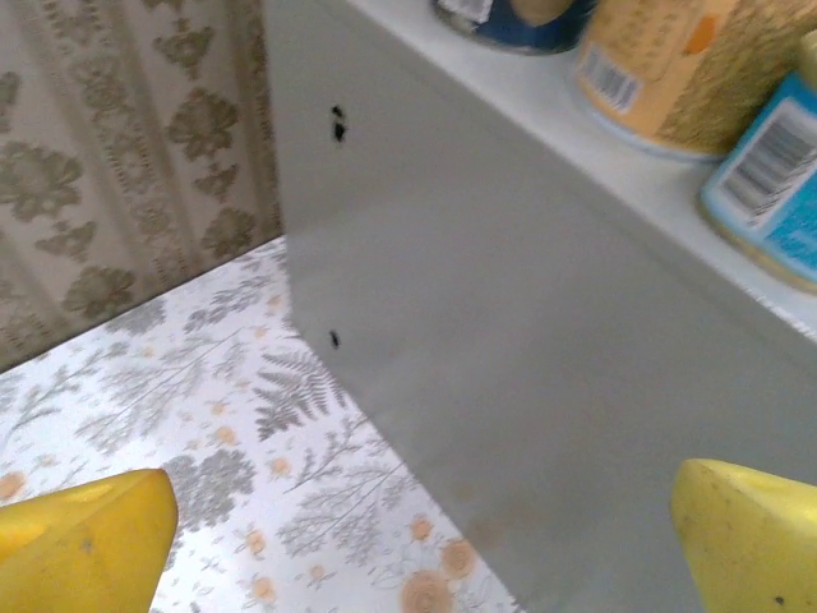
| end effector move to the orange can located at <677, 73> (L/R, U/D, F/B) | right by 8.1 cm / up by 7.0 cm / forward by 10.1 cm |
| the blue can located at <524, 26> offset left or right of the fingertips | right by 4.1 cm |
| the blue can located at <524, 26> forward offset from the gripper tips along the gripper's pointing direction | 15.4 cm |
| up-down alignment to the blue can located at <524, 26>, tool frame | up by 8.7 cm |
